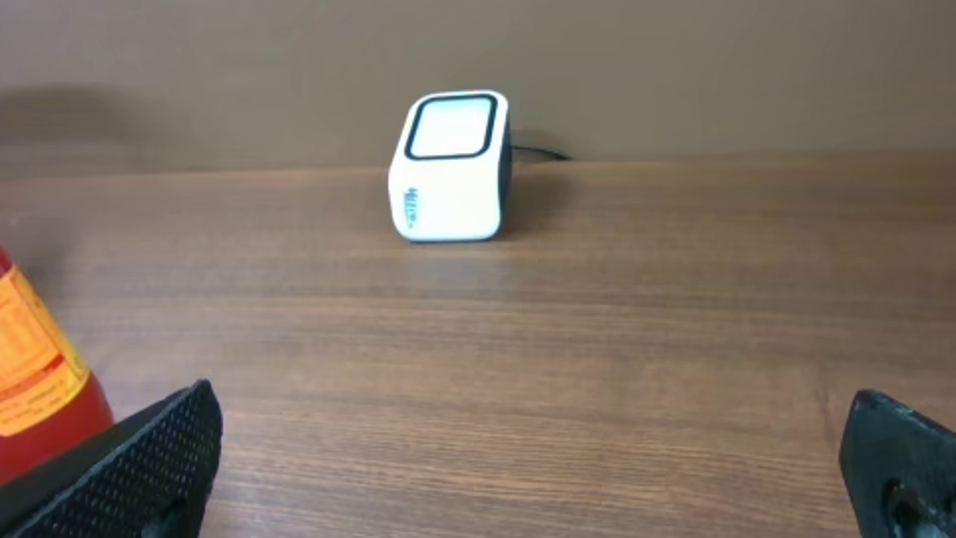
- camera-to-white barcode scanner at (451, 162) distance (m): 0.51
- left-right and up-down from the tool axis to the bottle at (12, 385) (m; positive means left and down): (+0.24, +0.14)
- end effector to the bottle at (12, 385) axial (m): 0.16
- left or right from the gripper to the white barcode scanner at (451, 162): left
